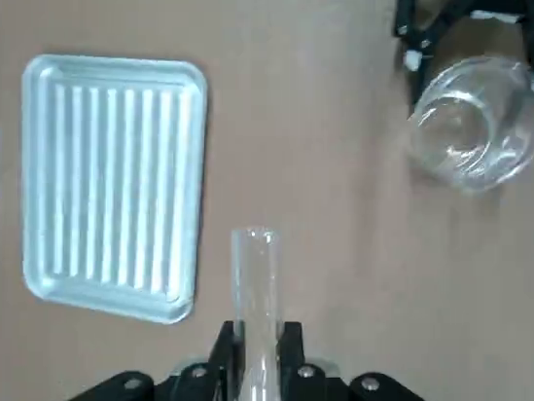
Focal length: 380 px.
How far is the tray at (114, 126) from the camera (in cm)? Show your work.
Actual size ≈ 25.9 cm
Edges: (102, 310), (116, 58)
Apparent size = sqrt((116 - 102)^2 + (310 - 58)^2) = 252 px
Depth = focal length * actual size / apparent size = 380 * 25.9 / 252 = 39.1 cm
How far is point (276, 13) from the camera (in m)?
0.341
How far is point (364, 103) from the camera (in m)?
0.337
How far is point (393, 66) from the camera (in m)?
0.329
